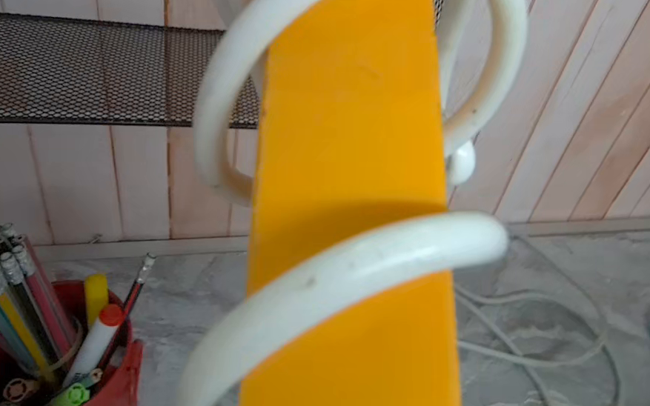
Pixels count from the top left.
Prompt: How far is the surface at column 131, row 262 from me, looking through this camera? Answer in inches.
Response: 20.9 inches

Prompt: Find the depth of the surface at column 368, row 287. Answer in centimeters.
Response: 6.5 centimeters

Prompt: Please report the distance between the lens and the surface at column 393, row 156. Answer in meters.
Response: 0.074 meters

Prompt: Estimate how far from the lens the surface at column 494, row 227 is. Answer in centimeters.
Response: 7.1 centimeters

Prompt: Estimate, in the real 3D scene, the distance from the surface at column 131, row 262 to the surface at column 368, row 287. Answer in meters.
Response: 0.512 meters

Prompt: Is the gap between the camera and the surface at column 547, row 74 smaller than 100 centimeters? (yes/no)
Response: yes

